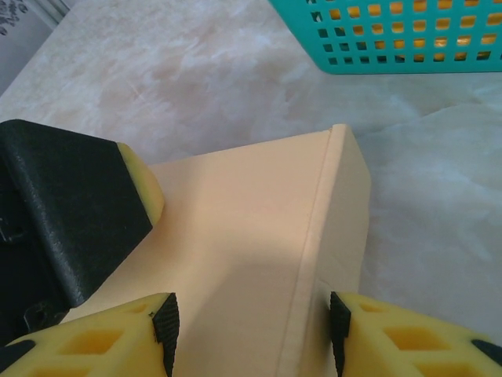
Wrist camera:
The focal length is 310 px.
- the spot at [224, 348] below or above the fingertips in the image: Below
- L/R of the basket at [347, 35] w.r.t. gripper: Right
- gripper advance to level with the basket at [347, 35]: 13.6 cm
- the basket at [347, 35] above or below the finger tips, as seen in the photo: Above
